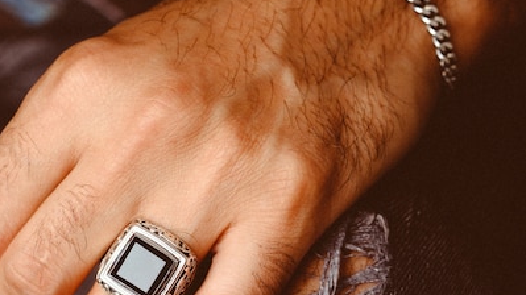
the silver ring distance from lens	10.3 inches.
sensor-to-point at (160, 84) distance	10.8 inches.
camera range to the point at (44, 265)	10.7 inches.
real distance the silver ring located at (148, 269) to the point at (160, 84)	1.9 inches.
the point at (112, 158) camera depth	10.5 inches.
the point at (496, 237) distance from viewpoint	11.4 inches.
